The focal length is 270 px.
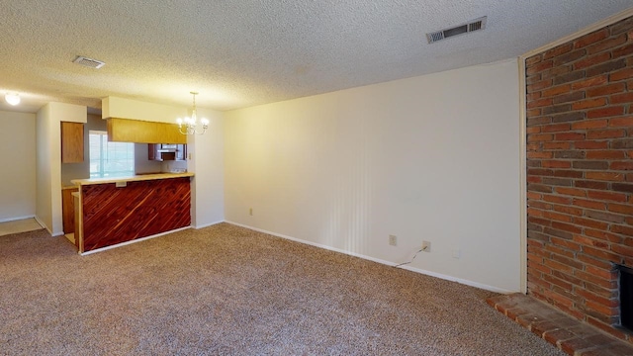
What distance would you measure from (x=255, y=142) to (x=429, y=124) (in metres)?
2.99

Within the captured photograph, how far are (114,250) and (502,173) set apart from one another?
5074 millimetres

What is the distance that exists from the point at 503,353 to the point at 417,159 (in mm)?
1914

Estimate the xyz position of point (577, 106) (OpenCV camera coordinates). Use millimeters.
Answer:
(2060, -567, 2139)

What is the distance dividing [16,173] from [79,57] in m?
5.08

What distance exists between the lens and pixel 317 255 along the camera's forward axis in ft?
12.3

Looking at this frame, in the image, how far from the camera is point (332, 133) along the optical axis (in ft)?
12.7

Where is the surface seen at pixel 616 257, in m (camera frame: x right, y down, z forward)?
(2.15, 0.57, 1.94)

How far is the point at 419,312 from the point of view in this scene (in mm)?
2373

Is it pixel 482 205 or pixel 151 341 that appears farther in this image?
pixel 482 205

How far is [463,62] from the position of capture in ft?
8.79

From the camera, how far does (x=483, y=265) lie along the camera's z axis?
2.80m

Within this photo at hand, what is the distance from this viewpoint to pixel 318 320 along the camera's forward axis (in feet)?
7.47

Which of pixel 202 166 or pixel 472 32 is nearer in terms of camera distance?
pixel 472 32

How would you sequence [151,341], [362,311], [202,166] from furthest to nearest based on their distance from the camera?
[202,166], [362,311], [151,341]

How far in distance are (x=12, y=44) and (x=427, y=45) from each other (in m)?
3.37

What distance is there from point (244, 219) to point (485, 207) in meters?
3.95

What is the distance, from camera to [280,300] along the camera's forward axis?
2602mm

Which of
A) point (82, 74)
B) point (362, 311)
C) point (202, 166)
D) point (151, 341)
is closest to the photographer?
point (151, 341)

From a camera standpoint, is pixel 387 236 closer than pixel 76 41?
No

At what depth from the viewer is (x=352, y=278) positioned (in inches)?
121

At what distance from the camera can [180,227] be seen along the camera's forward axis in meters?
5.02

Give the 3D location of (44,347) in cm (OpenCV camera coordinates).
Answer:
(-195, 121, 194)
